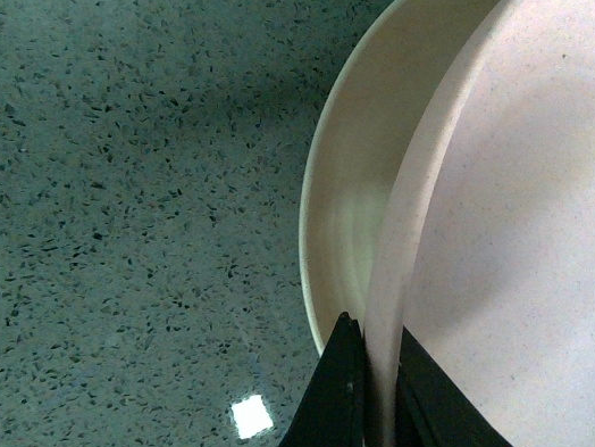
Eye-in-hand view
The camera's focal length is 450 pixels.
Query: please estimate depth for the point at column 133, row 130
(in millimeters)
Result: 158 millimeters.
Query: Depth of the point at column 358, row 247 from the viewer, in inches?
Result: 6.6 inches.
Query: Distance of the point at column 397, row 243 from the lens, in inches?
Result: 3.1 inches.
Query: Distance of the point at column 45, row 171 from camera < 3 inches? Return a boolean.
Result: False
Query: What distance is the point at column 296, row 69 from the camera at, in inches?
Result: 6.9 inches.
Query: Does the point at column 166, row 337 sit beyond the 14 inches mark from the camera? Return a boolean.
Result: False
